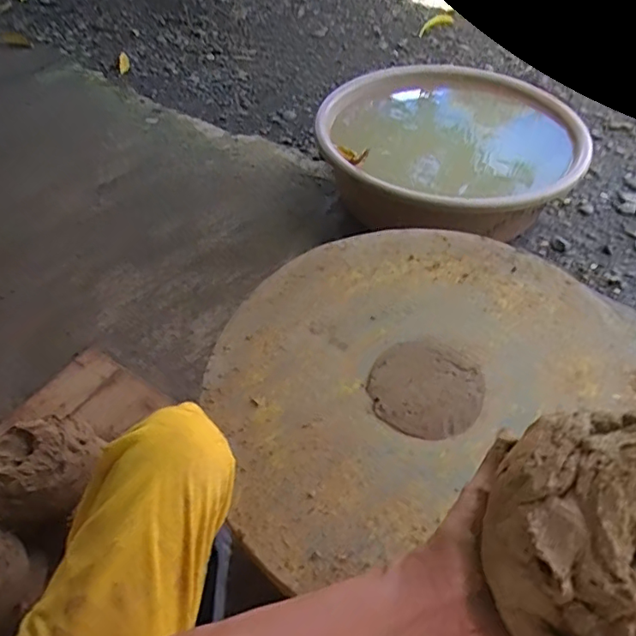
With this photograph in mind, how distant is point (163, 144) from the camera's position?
5.085 feet

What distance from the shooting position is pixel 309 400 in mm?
571

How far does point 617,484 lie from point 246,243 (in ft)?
3.45

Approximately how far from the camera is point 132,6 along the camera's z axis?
2.35 m

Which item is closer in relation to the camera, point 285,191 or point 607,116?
point 285,191

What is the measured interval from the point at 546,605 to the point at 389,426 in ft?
0.95

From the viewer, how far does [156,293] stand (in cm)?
115.9

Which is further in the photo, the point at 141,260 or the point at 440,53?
the point at 440,53

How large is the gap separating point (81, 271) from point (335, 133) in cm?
68.0

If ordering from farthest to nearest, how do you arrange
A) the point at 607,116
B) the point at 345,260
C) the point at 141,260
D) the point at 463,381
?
the point at 607,116, the point at 141,260, the point at 345,260, the point at 463,381

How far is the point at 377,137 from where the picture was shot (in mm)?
1395

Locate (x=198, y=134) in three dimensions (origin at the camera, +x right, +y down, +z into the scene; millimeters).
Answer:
(-356, -547, 1614)

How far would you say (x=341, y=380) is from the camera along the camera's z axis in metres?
0.59

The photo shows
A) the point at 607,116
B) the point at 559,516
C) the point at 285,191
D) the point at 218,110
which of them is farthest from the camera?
the point at 218,110

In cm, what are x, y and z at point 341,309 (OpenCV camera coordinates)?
(2.8, -1.1, 65.0)

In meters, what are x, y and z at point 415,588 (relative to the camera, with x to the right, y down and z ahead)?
(0.054, 0.151, 0.304)

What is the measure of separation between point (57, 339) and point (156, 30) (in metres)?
1.59

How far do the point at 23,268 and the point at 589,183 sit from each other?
1.36 m

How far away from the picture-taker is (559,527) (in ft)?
0.87

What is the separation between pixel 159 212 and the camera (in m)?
1.29

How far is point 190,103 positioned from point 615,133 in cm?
127.3

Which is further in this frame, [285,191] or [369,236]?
[285,191]

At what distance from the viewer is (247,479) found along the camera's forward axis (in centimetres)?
52.6
